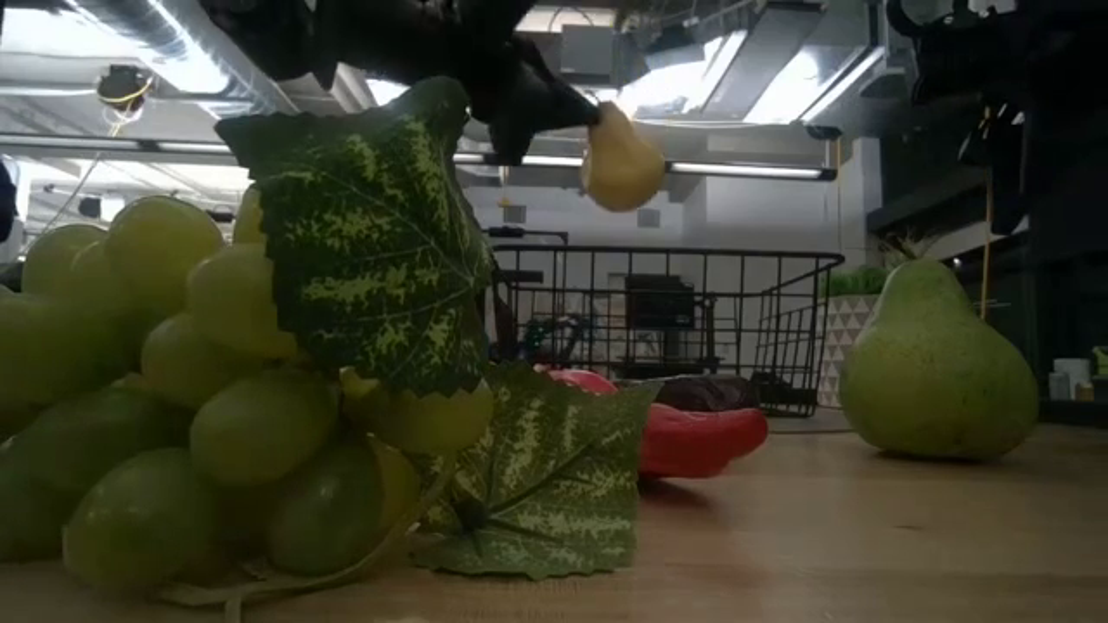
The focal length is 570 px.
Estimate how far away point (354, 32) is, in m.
0.36
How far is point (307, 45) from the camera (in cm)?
35.7
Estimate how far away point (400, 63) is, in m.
0.38
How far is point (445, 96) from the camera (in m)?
0.41
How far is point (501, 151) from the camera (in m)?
0.38
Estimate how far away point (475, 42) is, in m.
0.38
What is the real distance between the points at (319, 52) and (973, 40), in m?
0.42
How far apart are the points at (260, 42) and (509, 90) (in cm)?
16.3
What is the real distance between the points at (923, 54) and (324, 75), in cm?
39.8
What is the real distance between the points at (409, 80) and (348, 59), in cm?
4.1
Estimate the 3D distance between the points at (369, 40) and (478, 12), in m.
0.07
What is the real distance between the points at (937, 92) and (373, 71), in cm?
40.2
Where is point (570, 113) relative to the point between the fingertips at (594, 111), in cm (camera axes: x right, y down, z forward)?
-2.1, 0.8, -1.9
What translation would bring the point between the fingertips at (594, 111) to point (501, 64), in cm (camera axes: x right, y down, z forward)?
-7.2, -0.9, -7.0
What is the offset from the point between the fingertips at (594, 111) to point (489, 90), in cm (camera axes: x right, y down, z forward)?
-8.1, 0.7, -6.3
